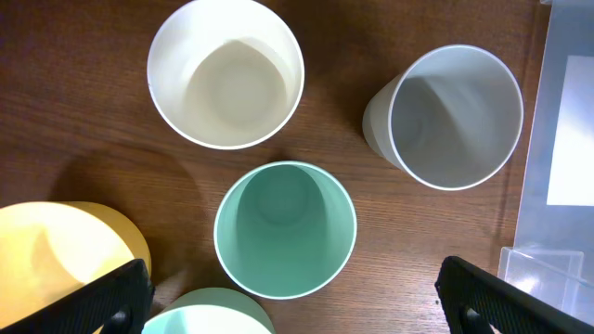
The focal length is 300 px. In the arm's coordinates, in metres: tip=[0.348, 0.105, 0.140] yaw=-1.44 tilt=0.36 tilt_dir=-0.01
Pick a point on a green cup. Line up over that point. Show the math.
Green cup: at (285, 224)
Going straight down, the gripper lands at: (286, 192)
Error right in the image ≈ -0.001 m
Error up in the image ≈ -0.026 m
Image right, in the arm's axes = (cos(yaw), sin(yaw)) = (cos(-1.44), sin(-1.44)) = (0.130, -0.991)
Image up, in the arm's axes = (-sin(yaw), cos(yaw)) = (0.991, 0.130)
Move = error right × image right + error up × image up = -0.001 × (0.130, -0.991) + (-0.026) × (0.991, 0.130) = (-0.026, -0.002) m
Target = tip + move = (0.348, 0.105) + (-0.026, -0.002) = (0.322, 0.103) m
Distance to move = √((-0.026)² + (-0.002)²) = 0.026 m
Lined up before moving (within 0.02 m)? 0.026 ≥ 0.02, so no
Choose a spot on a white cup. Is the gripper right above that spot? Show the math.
White cup: at (225, 72)
Going straight down, the gripper lands at: (286, 192)
Error right in the image ≈ -0.046 m
Error up in the image ≈ 0.092 m
Image right, in the arm's axes = (cos(yaw), sin(yaw)) = (cos(-1.44), sin(-1.44)) = (0.130, -0.991)
Image up, in the arm's axes = (-sin(yaw), cos(yaw)) = (0.991, 0.130)
Move = error right × image right + error up × image up = -0.046 × (0.130, -0.991) + 0.092 × (0.991, 0.130) = (0.085, 0.058) m
Target = tip + move = (0.348, 0.105) + (0.085, 0.058) = (0.433, 0.163) m
Distance to move = √(0.085² + 0.058²) = 0.103 m
Lined up (within 0.02 m)? 0.103 ≥ 0.02, so no
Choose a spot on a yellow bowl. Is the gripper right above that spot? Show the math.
Yellow bowl: at (69, 240)
Going straight down, the gripper lands at: (286, 192)
Error right in the image ≈ -0.173 m
Error up in the image ≈ -0.039 m
Image right, in the arm's axes = (cos(yaw), sin(yaw)) = (cos(-1.44), sin(-1.44)) = (0.130, -0.991)
Image up, in the arm's axes = (-sin(yaw), cos(yaw)) = (0.991, 0.130)
Move = error right × image right + error up × image up = -0.173 × (0.130, -0.991) + (-0.039) × (0.991, 0.130) = (-0.061, 0.166) m
Target = tip + move = (0.348, 0.105) + (-0.061, 0.166) = (0.287, 0.271) m
Distance to move = √((-0.061)² + 0.166²) = 0.177 m
Lined up (within 0.02 m)? 0.177 ≥ 0.02, so no
